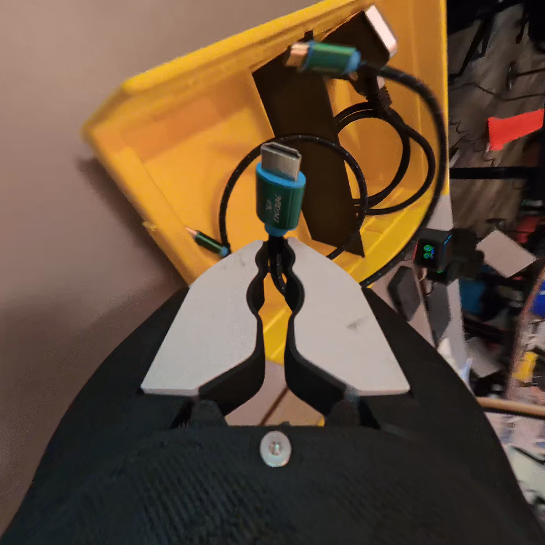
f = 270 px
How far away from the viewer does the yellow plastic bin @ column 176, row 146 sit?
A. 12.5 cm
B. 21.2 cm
B.
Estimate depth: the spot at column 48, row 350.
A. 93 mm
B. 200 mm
B.
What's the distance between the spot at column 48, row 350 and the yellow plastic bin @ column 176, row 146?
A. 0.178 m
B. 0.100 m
A.
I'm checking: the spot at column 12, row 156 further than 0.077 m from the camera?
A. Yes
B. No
A.
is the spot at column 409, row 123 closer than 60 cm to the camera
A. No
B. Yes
B.
